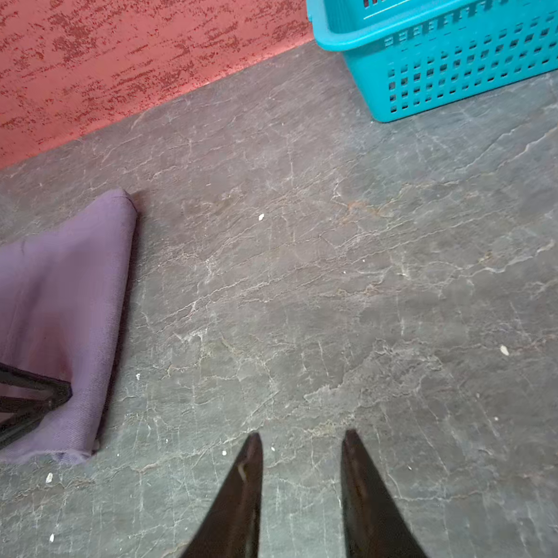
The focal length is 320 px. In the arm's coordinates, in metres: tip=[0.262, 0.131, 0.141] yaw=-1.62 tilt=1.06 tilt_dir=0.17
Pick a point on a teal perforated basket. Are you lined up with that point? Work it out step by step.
Teal perforated basket: pixel (430, 49)
Going straight down, the gripper lands at: (376, 471)
Offset right in the picture ≈ 0.088 m
Offset up in the picture ≈ 0.268 m
Picture right, in the arm's axes = (cos(yaw), sin(yaw)) = (cos(-1.62), sin(-1.62)) = (-0.049, -0.999)
Picture up, in the arm's axes = (-sin(yaw), cos(yaw)) = (0.999, -0.049)
Move = offset right · picture right + offset up · picture up = 0.088 · (-0.049, -0.999) + 0.268 · (0.999, -0.049) = (0.263, -0.101) m
New position = tip + move = (0.262, 0.131) + (0.263, -0.101) = (0.525, 0.030) m
Length of the move = √(0.263² + (-0.101)²) = 0.282 m
Lined up (within 0.02 m)? 0.282 ≥ 0.02, so no
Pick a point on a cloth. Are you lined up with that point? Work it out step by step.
Cloth: pixel (44, 312)
Going straight down, the gripper lands at: (376, 471)
Offset right in the picture ≈ -0.352 m
Offset up in the picture ≈ 0.147 m
Picture right, in the arm's axes = (cos(yaw), sin(yaw)) = (cos(-1.62), sin(-1.62)) = (-0.049, -0.999)
Picture up, in the arm's axes = (-sin(yaw), cos(yaw)) = (0.999, -0.049)
Move = offset right · picture right + offset up · picture up = -0.352 · (-0.049, -0.999) + 0.147 · (0.999, -0.049) = (0.164, 0.344) m
New position = tip + move = (0.262, 0.131) + (0.164, 0.344) = (0.426, 0.475) m
Length of the move = √(0.164² + 0.344²) = 0.381 m
Lined up (within 0.02 m)? 0.381 ≥ 0.02, so no
